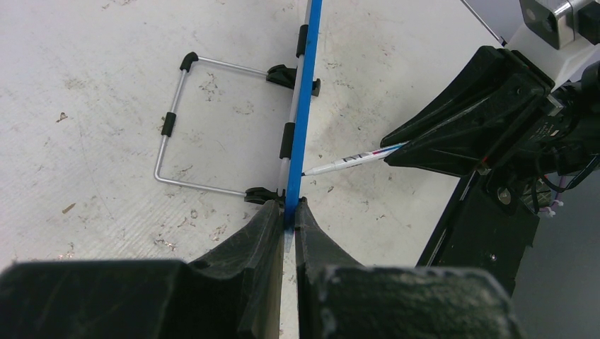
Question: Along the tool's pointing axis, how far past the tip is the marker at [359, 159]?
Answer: 109 mm from the fingertips.

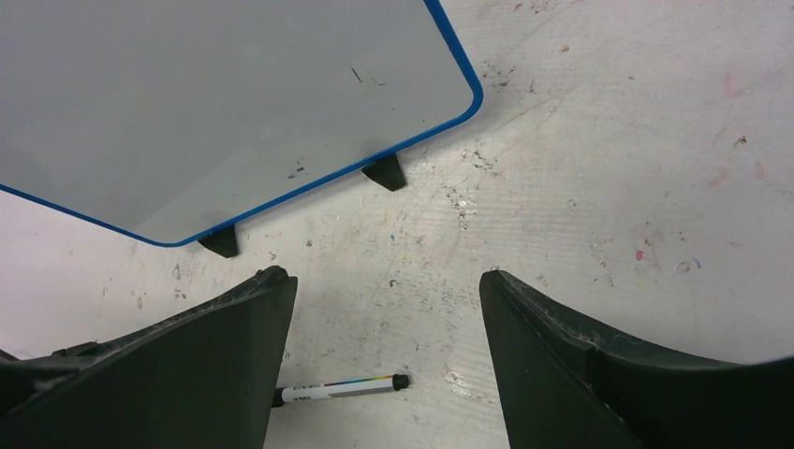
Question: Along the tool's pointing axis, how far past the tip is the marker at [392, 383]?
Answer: 9 mm from the fingertips.

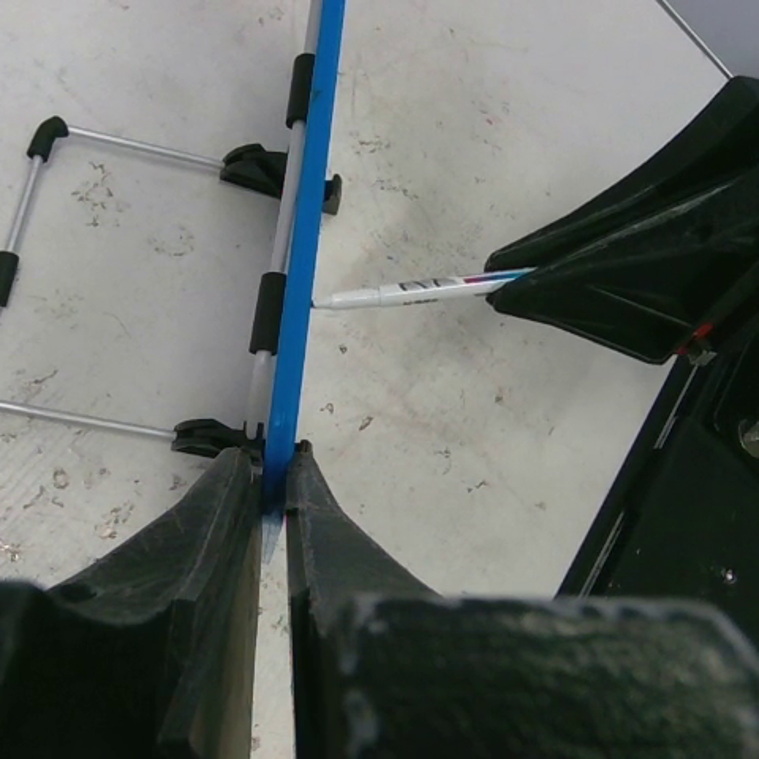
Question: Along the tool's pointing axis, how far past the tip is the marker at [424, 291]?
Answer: 139 mm from the fingertips.

